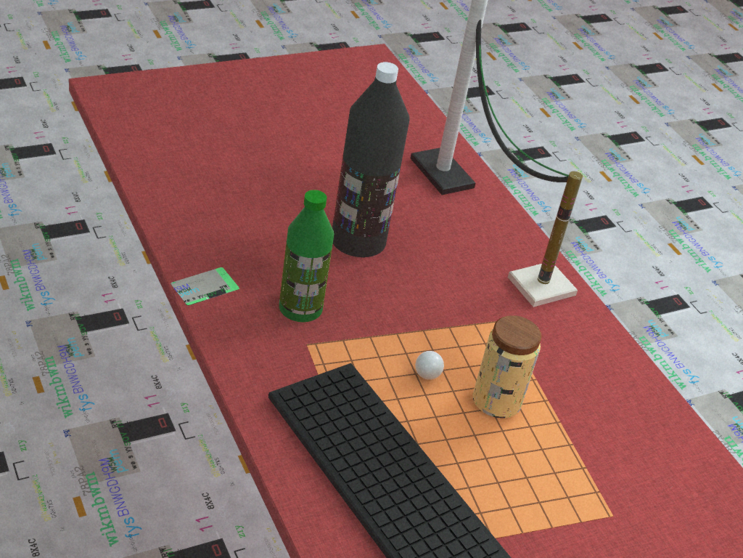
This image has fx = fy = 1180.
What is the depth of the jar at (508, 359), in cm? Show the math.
Physical size ≈ 14.4 cm
Edge pixels: (491, 416), (522, 317)
Size in the image = √((522 − 491)² + (416 − 317)²) = 104 px
Distance from the camera = focal length × physical size / size in the image = 1180 × 14.4 / 104 = 163.4 cm
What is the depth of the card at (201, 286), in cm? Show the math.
Physical size ≈ 8.3 cm
Edge pixels: (178, 294), (230, 278)
Size in the image = √((230 − 178)² + (294 − 278)²) = 54 px
Distance from the camera = focal length × physical size / size in the image = 1180 × 8.3 / 54 = 181.4 cm
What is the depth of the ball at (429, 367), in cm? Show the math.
Physical size ≈ 3.9 cm
Edge pixels: (429, 351), (429, 379)
Size in the image = 379 − 351 = 28 px
Distance from the camera = focal length × physical size / size in the image = 1180 × 3.9 / 28 = 164.4 cm
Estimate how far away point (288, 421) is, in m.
1.531
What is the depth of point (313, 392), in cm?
156.3
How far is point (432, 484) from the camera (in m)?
1.473
